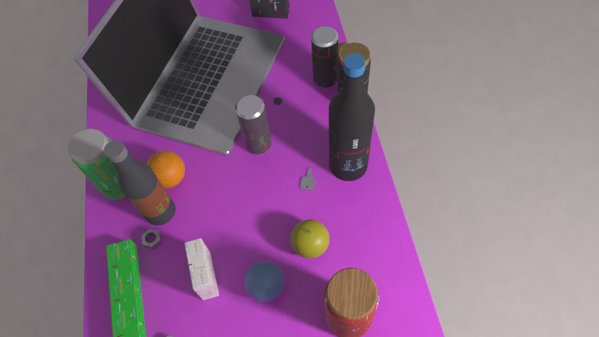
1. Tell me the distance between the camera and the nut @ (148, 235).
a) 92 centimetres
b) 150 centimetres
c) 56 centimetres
a) 92 centimetres
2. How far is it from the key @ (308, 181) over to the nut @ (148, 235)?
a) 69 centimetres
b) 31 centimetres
b) 31 centimetres
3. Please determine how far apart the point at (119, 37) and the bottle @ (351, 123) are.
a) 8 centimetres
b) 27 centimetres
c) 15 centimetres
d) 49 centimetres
d) 49 centimetres
